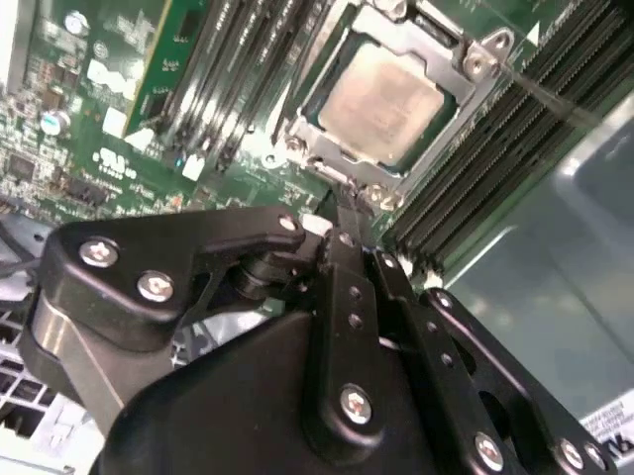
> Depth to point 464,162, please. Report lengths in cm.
Point 464,162 sits about 18.6 cm away.
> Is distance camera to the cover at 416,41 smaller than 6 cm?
Nope
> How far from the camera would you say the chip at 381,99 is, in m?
Roughly 0.164 m from the viewpoint.
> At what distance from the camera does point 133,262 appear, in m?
That's 0.072 m.
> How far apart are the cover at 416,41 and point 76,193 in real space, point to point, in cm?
Somewhere around 17.5 cm.
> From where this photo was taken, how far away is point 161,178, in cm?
Looks like 19.3 cm.
